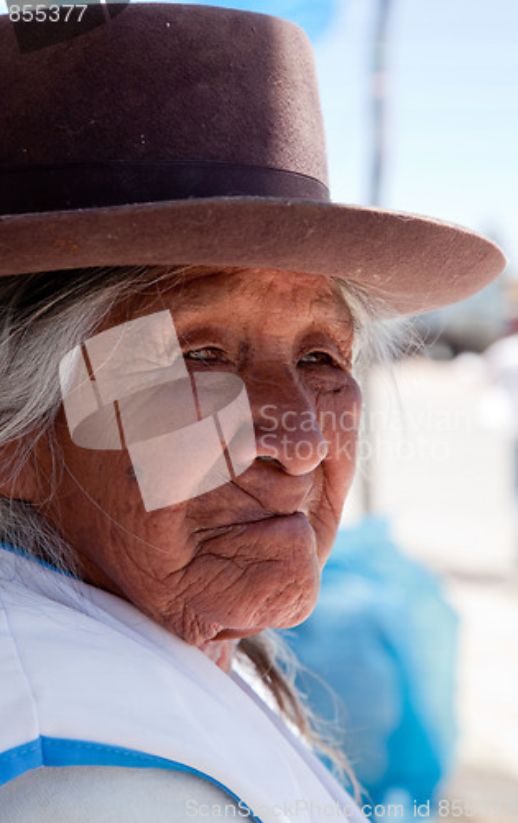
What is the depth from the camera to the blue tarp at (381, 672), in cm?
177.0
